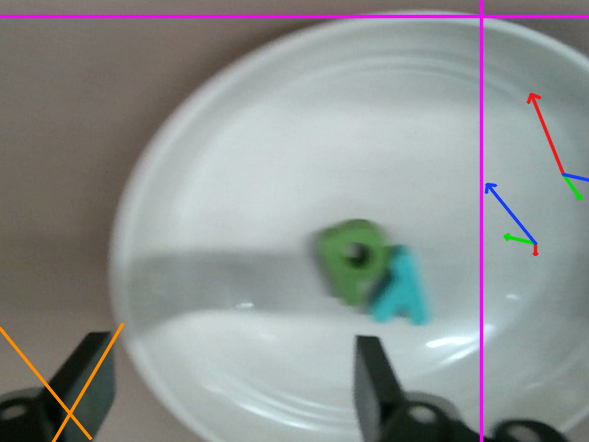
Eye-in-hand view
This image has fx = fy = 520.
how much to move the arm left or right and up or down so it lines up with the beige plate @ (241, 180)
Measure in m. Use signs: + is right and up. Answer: [+0.000, +0.052]
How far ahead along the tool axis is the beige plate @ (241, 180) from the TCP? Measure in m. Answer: 0.029
